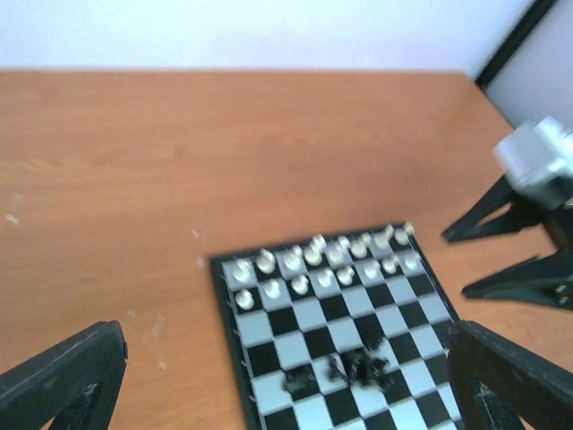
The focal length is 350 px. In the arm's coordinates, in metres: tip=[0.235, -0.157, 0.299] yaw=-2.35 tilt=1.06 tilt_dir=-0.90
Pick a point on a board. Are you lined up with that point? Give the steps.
Board: at (287, 333)
Going straight down, the gripper lands at: (220, 428)
Offset right in the picture ≈ 0.061 m
Offset up in the picture ≈ 0.087 m
Picture right, in the arm's axes = (cos(yaw), sin(yaw)) = (cos(-2.35), sin(-2.35)) = (-0.703, -0.711)
Picture up, in the arm's axes = (-sin(yaw), cos(yaw)) = (0.711, -0.703)
Move = offset right * picture right + offset up * picture up = 0.061 * (-0.703, -0.711) + 0.087 * (0.711, -0.703) = (0.019, -0.105) m
Goal = tip + move = (0.235, -0.157) + (0.019, -0.105) = (0.254, -0.262) m
Distance to move = sqrt(0.019^2 + (-0.105)^2) = 0.107 m
Lined up (within 0.02 m)? 0.107 >= 0.02, so no
